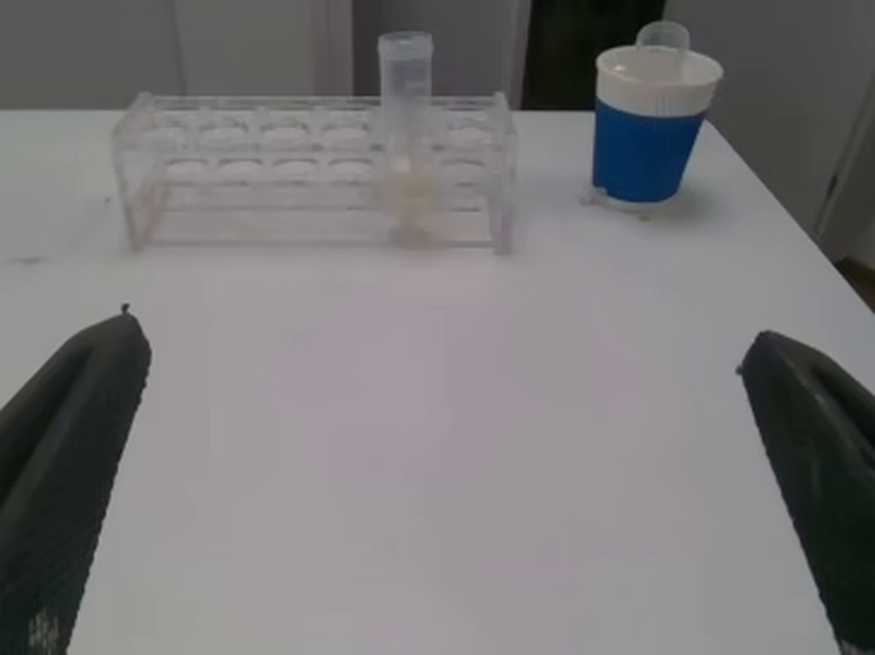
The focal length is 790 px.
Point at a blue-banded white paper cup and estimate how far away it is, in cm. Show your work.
Pixel: (656, 83)
Edges: (608, 203), (675, 25)
Span in pixels = √((675 − 608)² + (203 − 25)²) = 190 px
Actual span ≈ 11.8 cm
Depth = focal length × actual span / span in pixels = 790 × 11.8 / 190 = 49.1 cm
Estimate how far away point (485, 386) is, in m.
0.388
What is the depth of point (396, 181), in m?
0.466
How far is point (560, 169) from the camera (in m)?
0.581
